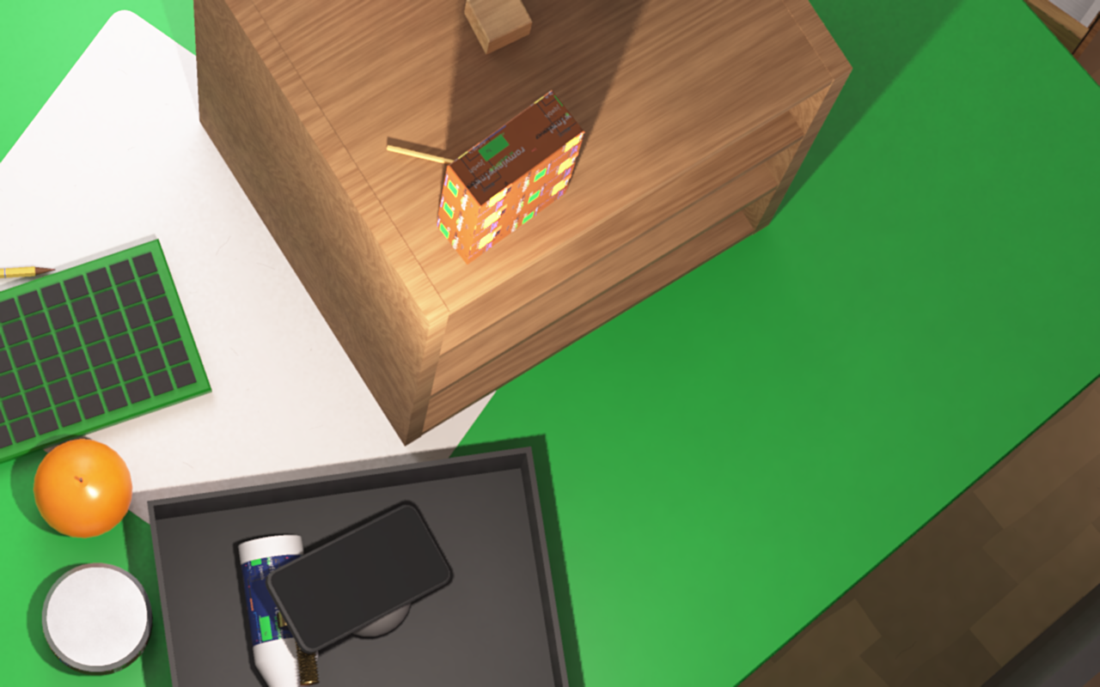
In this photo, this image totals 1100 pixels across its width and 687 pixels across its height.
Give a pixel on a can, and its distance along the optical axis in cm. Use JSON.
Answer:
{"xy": [97, 619], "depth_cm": 324.2}

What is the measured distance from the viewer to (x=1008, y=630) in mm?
4285

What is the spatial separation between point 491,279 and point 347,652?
527 millimetres

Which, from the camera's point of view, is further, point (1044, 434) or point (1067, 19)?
point (1044, 434)

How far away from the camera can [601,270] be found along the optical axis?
3.18 metres

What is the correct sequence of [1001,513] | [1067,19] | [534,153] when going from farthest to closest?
1. [1001,513]
2. [1067,19]
3. [534,153]

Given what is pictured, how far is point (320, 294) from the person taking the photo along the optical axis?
3271mm

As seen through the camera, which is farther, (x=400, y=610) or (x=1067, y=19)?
(x=1067, y=19)

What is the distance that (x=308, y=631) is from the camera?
3.18m

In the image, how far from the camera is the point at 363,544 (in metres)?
3.22

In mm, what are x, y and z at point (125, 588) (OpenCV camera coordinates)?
(-329, 190, 3248)

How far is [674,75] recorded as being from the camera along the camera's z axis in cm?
289.4

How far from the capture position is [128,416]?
3.30 metres

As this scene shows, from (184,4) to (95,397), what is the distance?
0.33 metres

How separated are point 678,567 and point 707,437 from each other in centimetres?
10.7

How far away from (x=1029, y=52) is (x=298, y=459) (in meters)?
0.69

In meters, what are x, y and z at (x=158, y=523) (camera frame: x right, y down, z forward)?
(-0.308, 0.142, 3.292)

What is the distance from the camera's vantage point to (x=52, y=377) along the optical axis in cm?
329.5
